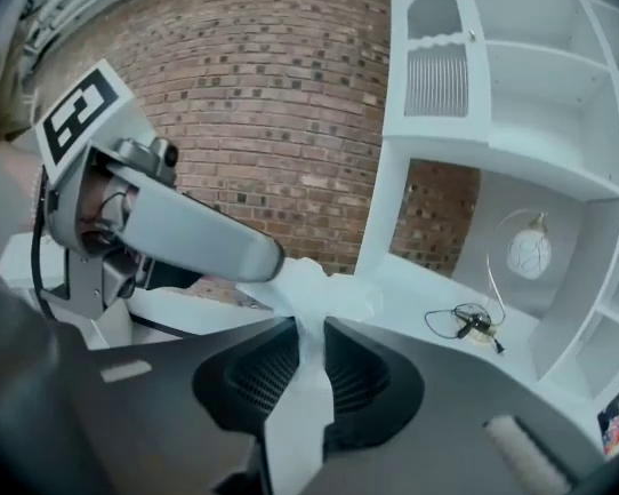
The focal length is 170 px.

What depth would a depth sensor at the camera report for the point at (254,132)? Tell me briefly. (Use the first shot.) 0.606 meters.
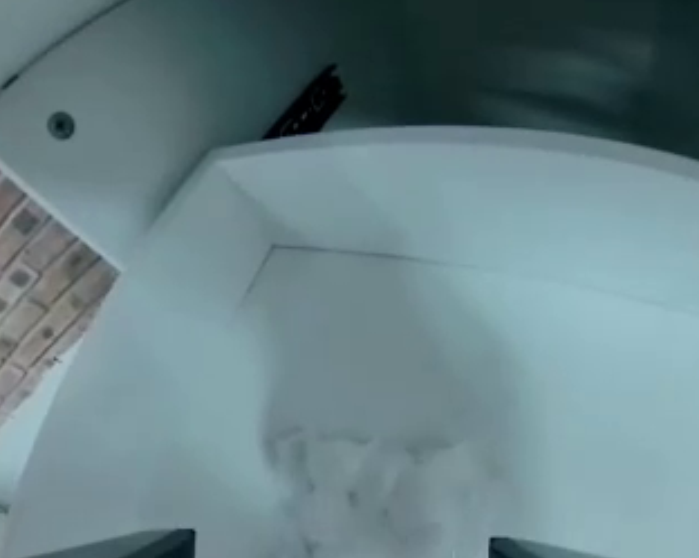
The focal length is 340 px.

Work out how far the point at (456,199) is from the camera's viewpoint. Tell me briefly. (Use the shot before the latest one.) I'd say 0.753 meters.
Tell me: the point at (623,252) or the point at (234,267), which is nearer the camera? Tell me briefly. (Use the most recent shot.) The point at (623,252), by the look of it.
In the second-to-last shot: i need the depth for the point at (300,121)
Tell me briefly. Roughly 0.601 meters.
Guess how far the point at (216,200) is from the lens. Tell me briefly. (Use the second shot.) Looks like 0.203 meters.
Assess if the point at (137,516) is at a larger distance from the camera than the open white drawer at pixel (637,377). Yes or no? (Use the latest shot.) yes
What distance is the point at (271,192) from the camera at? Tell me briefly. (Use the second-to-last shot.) 0.712 meters, roughly.
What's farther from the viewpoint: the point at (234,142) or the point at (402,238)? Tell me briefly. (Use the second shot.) The point at (234,142), by depth.
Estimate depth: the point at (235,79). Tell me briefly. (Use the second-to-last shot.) It's about 0.504 meters away.
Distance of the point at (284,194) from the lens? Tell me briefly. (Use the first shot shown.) Around 0.719 meters.
